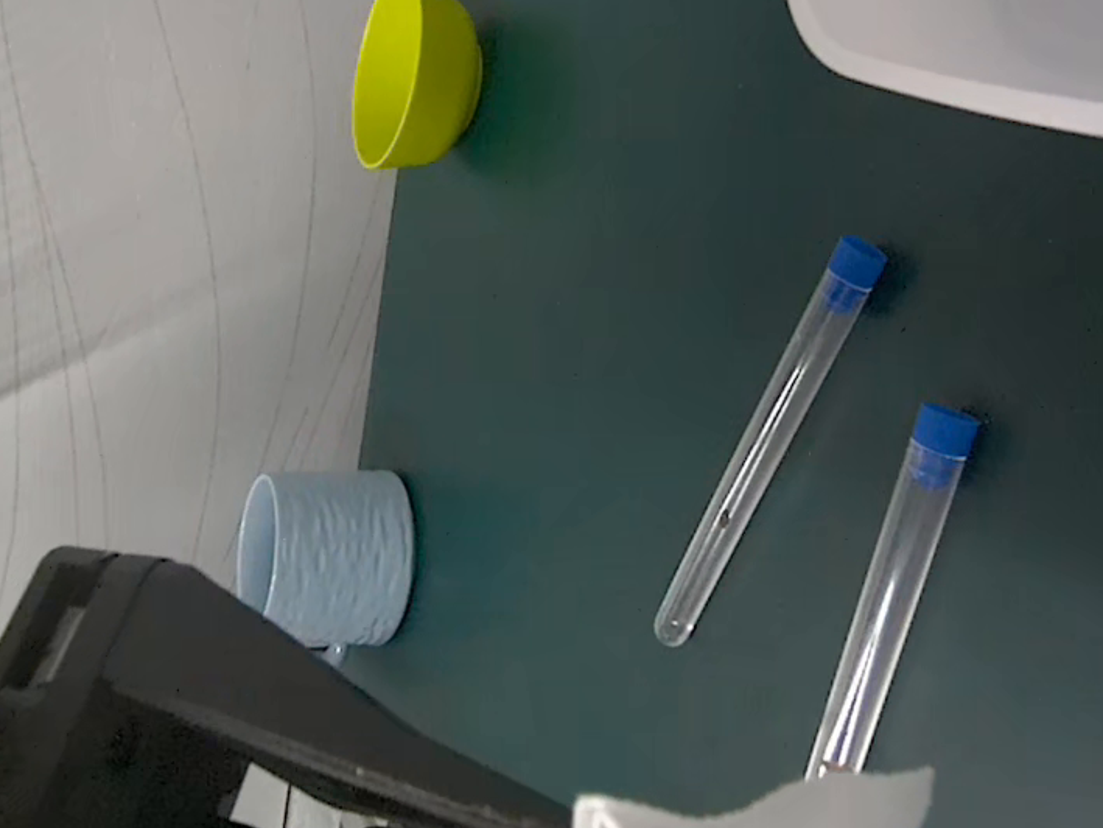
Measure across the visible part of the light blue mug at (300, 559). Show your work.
True size ≈ 11.0 cm
Opposite edges: (235, 559), (413, 559)
Apparent size = 413 - 235 = 178 px
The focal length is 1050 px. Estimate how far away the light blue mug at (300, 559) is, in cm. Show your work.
Distance from the camera = focal length × true size / apparent size = 1050 × 11.0 / 178 = 64.9 cm
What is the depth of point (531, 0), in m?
0.57
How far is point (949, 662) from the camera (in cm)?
29.1
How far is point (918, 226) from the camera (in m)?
0.32
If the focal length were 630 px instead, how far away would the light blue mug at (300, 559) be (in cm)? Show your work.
Distance from the camera = focal length × true size / apparent size = 630 × 11.0 / 178 = 38.9 cm
